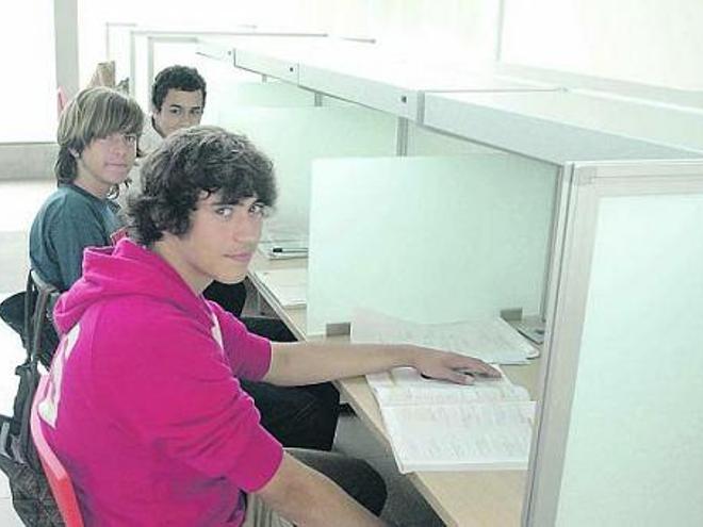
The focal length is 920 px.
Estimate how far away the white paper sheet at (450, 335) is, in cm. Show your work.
Opposite edges: (350, 332), (537, 348)
Actual size: about 39.4 cm
Size in the image = sqrt((537 - 350)^2 + (348 - 332)^2) = 188 px
Depth = focal length * actual size / size in the image = 920 * 39.4 / 188 = 192.8 cm
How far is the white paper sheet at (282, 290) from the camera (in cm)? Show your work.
Opposite edges: (255, 273), (306, 273)
Actual size: about 12.8 cm
Size in the image = 306 - 255 = 51 px
Depth = focal length * actual size / size in the image = 920 * 12.8 / 51 = 230.9 cm
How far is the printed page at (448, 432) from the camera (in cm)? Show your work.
Opposite edges: (387, 439), (532, 434)
Actual size: about 23.2 cm
Size in the image = sqrt((532 - 387)^2 + (439 - 434)^2) = 145 px
Depth = focal length * actual size / size in the image = 920 * 23.2 / 145 = 147.2 cm
